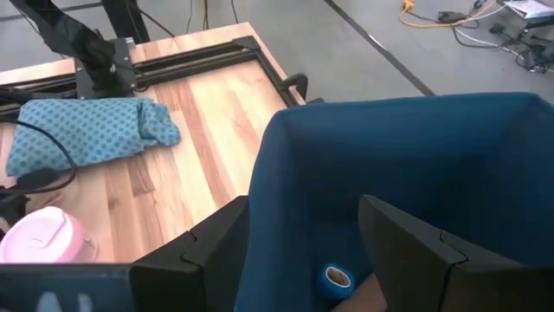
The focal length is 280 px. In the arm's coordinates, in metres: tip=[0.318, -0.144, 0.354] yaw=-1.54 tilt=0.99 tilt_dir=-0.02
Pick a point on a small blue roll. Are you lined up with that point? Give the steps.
Small blue roll: at (336, 277)
Going straight down, the gripper lands at: (275, 296)
Gap right in the image ≈ 0.090 m
Gap up in the image ≈ 0.046 m
Image right, in the arm's axes = (cos(yaw), sin(yaw)) = (cos(-1.54), sin(-1.54)) = (0.031, -1.000)
Image up, in the arm's axes = (-sin(yaw), cos(yaw)) = (1.000, 0.031)
Move = gap right × image right + gap up × image up = 0.090 × (0.031, -1.000) + 0.046 × (1.000, 0.031) = (0.049, -0.089) m
Target = tip + move = (0.318, -0.144) + (0.049, -0.089) = (0.367, -0.233) m
Length of the move = √(0.049² + (-0.089)²) = 0.102 m
Lined up (within 0.02 m)? 0.102 ≥ 0.02, so no
